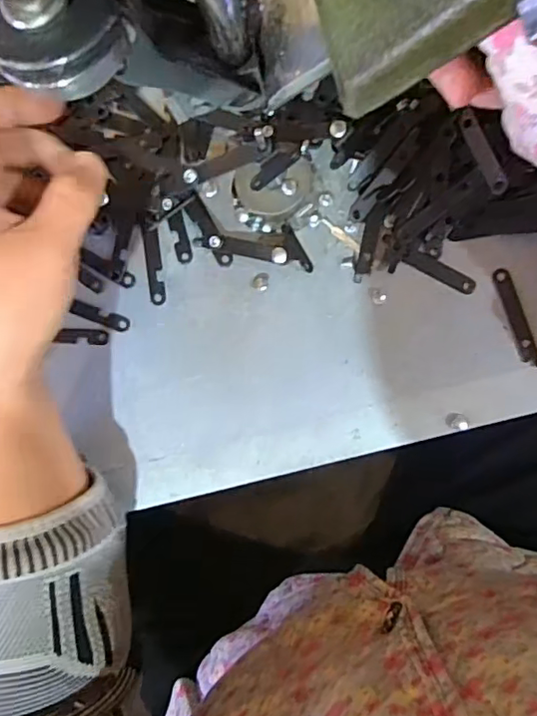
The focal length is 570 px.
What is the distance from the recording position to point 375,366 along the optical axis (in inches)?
11.95

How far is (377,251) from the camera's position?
1.000 ft

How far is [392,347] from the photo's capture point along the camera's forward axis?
30.3 cm

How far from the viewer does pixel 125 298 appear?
318 millimetres

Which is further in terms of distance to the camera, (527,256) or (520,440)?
(520,440)

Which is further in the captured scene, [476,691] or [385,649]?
[385,649]

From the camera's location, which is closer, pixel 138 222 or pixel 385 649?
pixel 385 649

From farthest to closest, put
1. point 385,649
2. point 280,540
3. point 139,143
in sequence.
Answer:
point 280,540, point 139,143, point 385,649

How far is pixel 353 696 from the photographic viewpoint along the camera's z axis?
0.251 m

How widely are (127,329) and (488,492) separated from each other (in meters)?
0.316

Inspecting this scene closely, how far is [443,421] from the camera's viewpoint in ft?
0.980

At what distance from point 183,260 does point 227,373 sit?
0.067 metres

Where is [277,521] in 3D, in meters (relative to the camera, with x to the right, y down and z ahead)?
(0.010, 0.168, 0.588)

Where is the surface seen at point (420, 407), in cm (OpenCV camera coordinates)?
(8.0, 2.6, 30.1)

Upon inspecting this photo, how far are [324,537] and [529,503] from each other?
228 millimetres

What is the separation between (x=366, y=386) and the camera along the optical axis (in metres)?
0.304

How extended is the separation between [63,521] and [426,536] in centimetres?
26.2

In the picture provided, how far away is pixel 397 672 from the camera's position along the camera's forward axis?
25.8 centimetres

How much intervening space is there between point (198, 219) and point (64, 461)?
0.144m

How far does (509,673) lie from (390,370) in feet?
0.481

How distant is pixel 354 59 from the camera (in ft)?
0.447

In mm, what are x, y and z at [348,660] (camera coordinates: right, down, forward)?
(39, 149, 280)

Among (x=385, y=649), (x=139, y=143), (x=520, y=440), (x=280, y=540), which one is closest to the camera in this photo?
(x=385, y=649)
